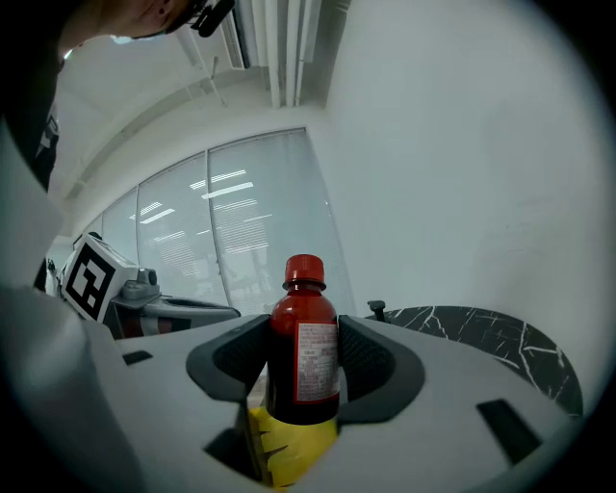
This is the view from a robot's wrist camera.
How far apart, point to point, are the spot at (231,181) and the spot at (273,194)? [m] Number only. 0.46
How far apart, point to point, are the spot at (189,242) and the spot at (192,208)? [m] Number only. 0.34
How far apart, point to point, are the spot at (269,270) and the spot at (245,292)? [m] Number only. 0.30
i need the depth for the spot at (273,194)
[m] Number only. 1.28
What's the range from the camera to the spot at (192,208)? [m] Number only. 1.21
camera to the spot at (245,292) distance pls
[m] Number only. 1.21
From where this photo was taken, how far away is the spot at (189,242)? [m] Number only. 1.20
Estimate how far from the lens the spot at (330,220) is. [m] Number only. 1.30
